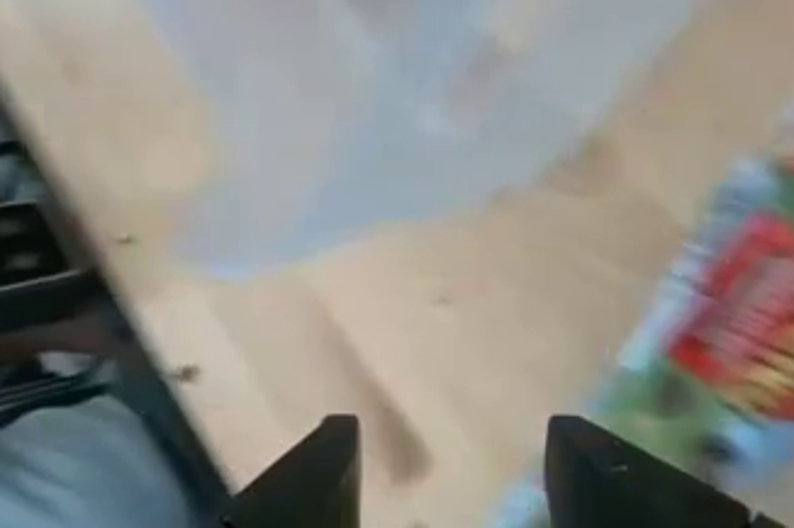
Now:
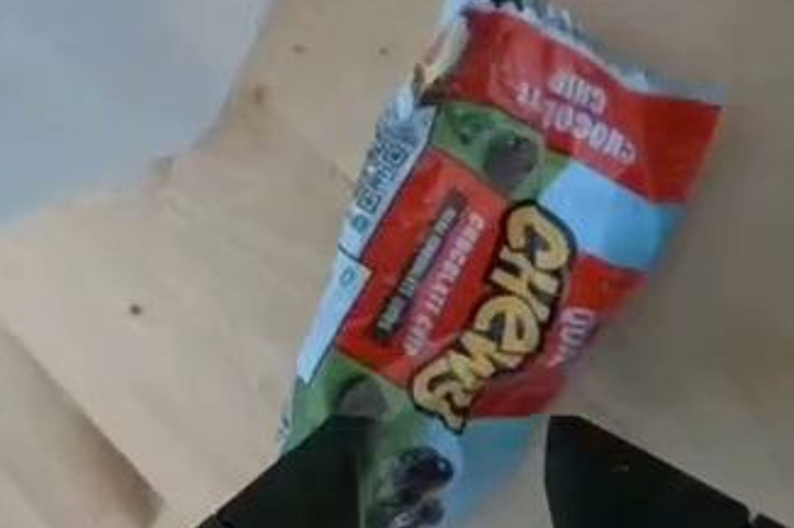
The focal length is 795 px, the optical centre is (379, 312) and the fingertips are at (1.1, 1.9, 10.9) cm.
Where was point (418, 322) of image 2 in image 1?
[734, 340]
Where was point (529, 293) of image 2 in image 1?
out of view
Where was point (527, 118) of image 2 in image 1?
out of view
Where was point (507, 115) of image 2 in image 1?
out of view
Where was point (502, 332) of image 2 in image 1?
out of view
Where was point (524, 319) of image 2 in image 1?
out of view
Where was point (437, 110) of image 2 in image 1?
[776, 178]
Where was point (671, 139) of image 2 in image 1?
out of view
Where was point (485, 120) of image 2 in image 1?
out of view
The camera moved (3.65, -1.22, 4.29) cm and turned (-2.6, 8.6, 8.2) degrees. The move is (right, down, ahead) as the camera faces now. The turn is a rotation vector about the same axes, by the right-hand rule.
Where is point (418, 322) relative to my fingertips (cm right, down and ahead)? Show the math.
Match in image 1: (734, 340)
Lens distortion: small
Without the rotation = (734, 340) rotated by (2.6, -8.6, -8.2) degrees = (597, 263)
Shift in x = 597 − 418 = 179 px
Pixels from centre = 597 − 379 = 218 px
Depth = (focal length × move right − pixels from centre × move ahead) / shift = (795 × 3.65 − 218 × 4.29) / 179 = (2901.75 − 935.22) / 179 = 1966.53 / 179 = 11.0 cm
Right of the camera = (x − centre x) × depth / focal length = (418 − 379) × 11.0 / 795 = 0.5 cm
Down from the camera = (y − centre y) × depth / focal length = (322 − 312) × 11.0 / 795 = 0.1 cm
Offset = (right, down, depth) − fingertips = (0.5, 0.1, 11.0) − (1.1, 1.9, 10.9) = (-0.6, -1.8, 0.1) cm
Between the fingers? maybe
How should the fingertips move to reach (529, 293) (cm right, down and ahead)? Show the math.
Match in image 1: out of view, so can't triangulate
Estimated depth ≈ 10.1 cm
Right of the camera = (x − centre x) × depth / focal length = (529 − 379) × 10.1 / 795 = 1.9 cm
Down from the camera = (y − centre y) × depth / focal length = (293 − 312) × 10.1 / 795 = -0.2 cm
Offset = (right, down, depth) − fingertips = (1.9, -0.2, 10.1) − (1.1, 1.9, 10.9) = (0.8, -2.1, -0.8) cm
Between the fingers? no
